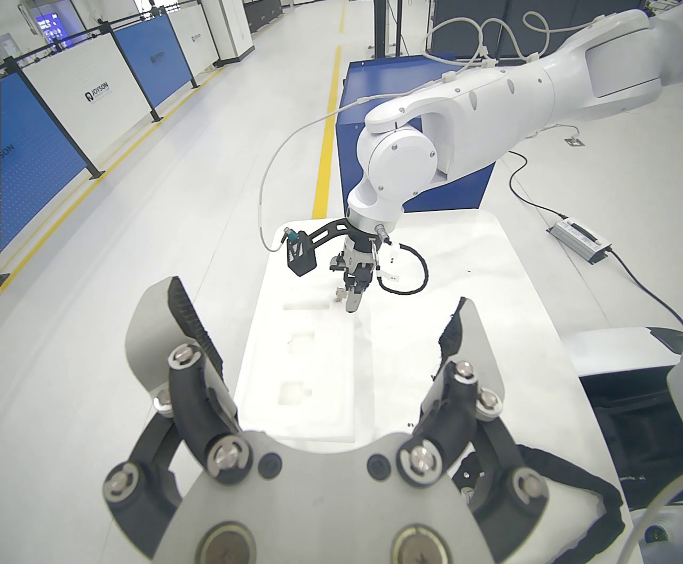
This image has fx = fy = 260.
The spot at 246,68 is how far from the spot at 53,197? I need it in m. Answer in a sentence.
My estimate is 4.18 m.
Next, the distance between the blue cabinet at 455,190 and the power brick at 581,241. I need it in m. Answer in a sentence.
It comes to 1.08 m.
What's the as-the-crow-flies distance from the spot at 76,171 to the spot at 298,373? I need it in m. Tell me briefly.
Estimated: 3.44 m.
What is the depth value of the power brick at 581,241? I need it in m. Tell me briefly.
Maybe 1.24 m.
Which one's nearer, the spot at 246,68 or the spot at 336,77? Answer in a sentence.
It looks like the spot at 336,77 is nearer.
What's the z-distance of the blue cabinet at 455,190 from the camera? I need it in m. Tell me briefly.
Depth: 0.71 m.
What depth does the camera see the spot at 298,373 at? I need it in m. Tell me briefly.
Maybe 0.44 m.
